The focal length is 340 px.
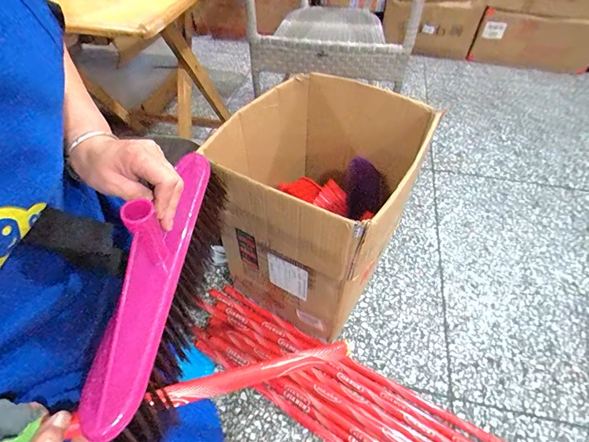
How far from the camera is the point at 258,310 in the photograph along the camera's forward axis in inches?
36.13

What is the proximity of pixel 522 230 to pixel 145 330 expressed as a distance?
49.13 inches

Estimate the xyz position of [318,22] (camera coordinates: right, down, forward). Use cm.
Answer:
(9.6, -79.2, 134.5)

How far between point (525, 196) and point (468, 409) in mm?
836

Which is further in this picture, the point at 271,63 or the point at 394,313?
the point at 271,63

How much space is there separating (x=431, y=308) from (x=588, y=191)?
2.884 feet

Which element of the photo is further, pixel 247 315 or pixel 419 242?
pixel 419 242

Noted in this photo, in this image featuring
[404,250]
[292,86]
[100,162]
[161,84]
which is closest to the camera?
[100,162]

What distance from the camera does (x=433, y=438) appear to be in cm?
73.9

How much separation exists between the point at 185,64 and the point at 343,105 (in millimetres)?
422

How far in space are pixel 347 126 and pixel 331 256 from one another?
42.0 centimetres

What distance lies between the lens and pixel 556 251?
109.0cm

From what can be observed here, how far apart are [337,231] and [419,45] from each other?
6.852ft

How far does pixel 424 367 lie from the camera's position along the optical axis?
0.851 meters

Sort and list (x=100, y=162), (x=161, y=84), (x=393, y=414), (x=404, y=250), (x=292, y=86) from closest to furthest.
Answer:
(x=100, y=162)
(x=393, y=414)
(x=292, y=86)
(x=404, y=250)
(x=161, y=84)

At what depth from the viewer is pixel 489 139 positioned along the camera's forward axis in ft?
4.901

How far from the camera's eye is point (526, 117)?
163.5cm

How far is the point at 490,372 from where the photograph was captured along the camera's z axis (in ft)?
2.767

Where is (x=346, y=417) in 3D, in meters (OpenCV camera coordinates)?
(0.116, 0.436, 0.749)

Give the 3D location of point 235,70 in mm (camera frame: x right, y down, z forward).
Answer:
(-313, -802, 1802)

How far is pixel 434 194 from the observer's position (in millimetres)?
1248

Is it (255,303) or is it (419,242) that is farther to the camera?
(419,242)

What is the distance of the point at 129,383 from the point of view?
280mm
